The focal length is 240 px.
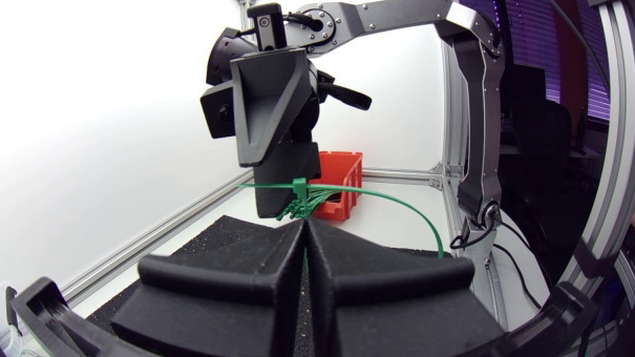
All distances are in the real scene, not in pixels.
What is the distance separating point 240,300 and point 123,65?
0.65 meters

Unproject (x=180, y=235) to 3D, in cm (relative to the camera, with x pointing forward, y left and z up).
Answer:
(56.2, 37.3, -16.4)

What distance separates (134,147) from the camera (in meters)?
0.47

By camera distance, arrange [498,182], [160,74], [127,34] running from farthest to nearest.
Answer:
[160,74], [127,34], [498,182]

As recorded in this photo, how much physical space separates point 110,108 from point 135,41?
190 mm

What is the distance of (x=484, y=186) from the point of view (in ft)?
1.01

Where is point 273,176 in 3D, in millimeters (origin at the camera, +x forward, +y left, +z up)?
(160, 30, 1)

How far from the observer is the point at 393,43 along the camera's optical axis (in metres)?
0.64

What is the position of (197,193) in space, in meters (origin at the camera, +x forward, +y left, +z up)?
(0.694, 0.381, -0.054)

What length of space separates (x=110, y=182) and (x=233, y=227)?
1.126ft

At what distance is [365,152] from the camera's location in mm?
819

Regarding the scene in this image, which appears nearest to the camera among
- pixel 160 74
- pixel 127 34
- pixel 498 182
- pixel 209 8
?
pixel 498 182

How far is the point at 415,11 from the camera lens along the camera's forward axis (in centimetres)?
24.5

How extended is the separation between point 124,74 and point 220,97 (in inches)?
19.16

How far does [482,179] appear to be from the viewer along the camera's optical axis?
0.31m

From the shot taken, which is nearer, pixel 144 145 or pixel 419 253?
pixel 419 253

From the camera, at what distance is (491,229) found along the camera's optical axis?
1.007 feet

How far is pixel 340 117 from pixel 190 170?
1.737ft

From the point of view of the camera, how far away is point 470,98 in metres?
0.30

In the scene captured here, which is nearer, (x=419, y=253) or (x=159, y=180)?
(x=419, y=253)

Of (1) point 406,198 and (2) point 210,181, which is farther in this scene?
(2) point 210,181

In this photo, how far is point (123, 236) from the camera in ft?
1.47

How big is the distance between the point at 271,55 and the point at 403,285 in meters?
0.14
